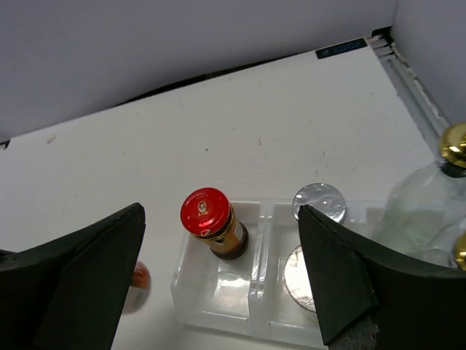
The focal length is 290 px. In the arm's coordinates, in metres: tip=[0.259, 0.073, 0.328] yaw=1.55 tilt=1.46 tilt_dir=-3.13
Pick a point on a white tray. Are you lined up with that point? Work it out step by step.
White tray: pixel (240, 297)
Spot straight below the gripper: (291, 304)
Gap right in the image ~ -0.075 m
Gap up in the image ~ 0.014 m
Image right, in the arm's axes = (cos(yaw), sin(yaw)) = (cos(1.55), sin(1.55)) = (0.021, 1.000)
Image up, in the arm's axes = (-sin(yaw), cos(yaw)) = (-1.000, 0.021)
Move = gap right * image right + gap up * image up = -0.075 * (0.021, 1.000) + 0.014 * (-1.000, 0.021) = (-0.016, -0.075) m
Target = tip + move = (0.259, 0.073) + (-0.016, -0.075) = (0.243, -0.002) m
Length of the move = sqrt((-0.016)**2 + (-0.075)**2) = 0.077 m
Lined up (within 0.02 m)? 0.077 >= 0.02, so no
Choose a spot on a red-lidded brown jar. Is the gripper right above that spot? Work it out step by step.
Red-lidded brown jar: pixel (207, 213)
Spot straight below the gripper: (291, 304)
Gap right in the image ~ -0.080 m
Gap up in the image ~ 0.091 m
Image right, in the arm's axes = (cos(yaw), sin(yaw)) = (cos(1.55), sin(1.55)) = (0.021, 1.000)
Image up, in the arm's axes = (-sin(yaw), cos(yaw)) = (-1.000, 0.021)
Move = gap right * image right + gap up * image up = -0.080 * (0.021, 1.000) + 0.091 * (-1.000, 0.021) = (-0.093, -0.078) m
Target = tip + move = (0.259, 0.073) + (-0.093, -0.078) = (0.166, -0.005) m
Length of the move = sqrt((-0.093)**2 + (-0.078)**2) = 0.121 m
Lined up (within 0.02 m)? 0.121 >= 0.02, so no
